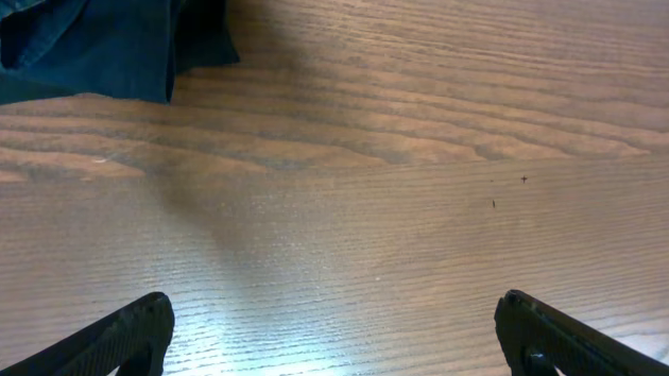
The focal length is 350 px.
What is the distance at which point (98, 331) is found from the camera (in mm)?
70

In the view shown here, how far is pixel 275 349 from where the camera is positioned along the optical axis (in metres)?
0.228

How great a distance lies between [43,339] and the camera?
193 mm

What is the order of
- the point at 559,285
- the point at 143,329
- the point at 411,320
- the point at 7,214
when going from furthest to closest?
the point at 559,285
the point at 411,320
the point at 7,214
the point at 143,329

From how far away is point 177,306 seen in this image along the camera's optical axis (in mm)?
213

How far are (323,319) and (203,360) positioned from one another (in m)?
0.080

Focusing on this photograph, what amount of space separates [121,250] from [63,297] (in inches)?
1.54

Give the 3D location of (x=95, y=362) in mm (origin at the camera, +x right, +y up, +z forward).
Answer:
(-47, -34, 67)

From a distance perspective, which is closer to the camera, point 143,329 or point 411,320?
point 143,329

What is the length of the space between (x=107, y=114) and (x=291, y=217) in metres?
0.129

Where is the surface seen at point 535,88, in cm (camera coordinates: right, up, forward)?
(17.8, 8.8, 30.1)

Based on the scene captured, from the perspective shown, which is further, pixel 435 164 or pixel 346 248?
pixel 435 164

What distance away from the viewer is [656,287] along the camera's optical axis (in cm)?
33.0

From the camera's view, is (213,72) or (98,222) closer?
(98,222)

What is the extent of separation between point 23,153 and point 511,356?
25.4 cm

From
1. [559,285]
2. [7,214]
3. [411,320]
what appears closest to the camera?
[7,214]

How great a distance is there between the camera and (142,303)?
0.276ft

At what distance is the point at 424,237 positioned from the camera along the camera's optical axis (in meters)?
0.263

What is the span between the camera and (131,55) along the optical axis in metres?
0.148

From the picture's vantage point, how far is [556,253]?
29.8 cm

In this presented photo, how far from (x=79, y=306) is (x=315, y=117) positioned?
0.185 m

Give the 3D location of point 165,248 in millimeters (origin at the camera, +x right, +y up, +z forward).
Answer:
(-104, -37, 212)

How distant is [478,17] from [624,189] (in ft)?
0.712
